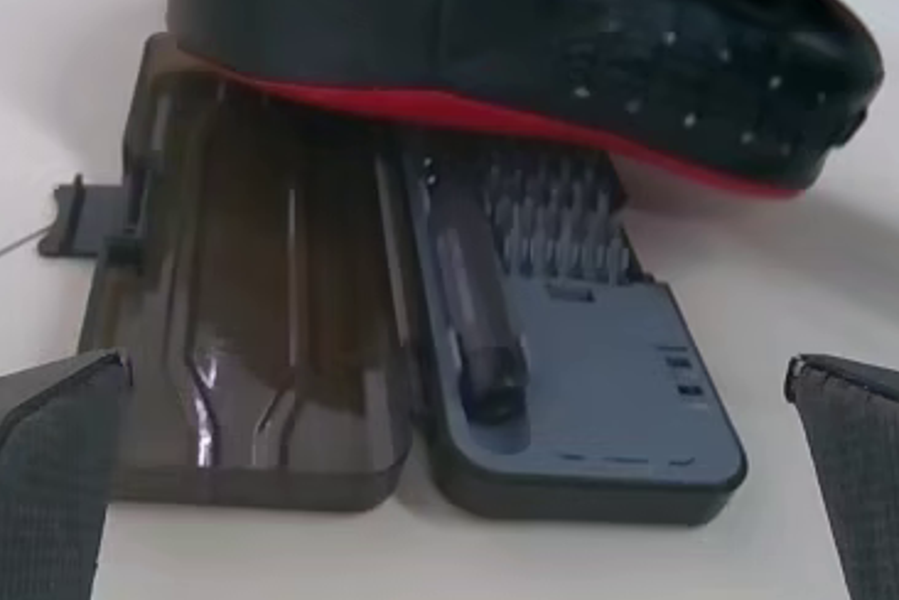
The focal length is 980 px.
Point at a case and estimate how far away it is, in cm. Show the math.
Pixel: (278, 306)
Edges: (95, 266), (672, 297)
Size in the image = √((672 - 95)² + (297 - 266)²) = 578 px
Real size ≈ 16.4 cm
Depth = focal length × real size / size in the image = 980 × 16.4 / 578 = 27.8 cm
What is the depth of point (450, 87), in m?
0.283
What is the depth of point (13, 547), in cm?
7.2
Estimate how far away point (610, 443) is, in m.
0.235
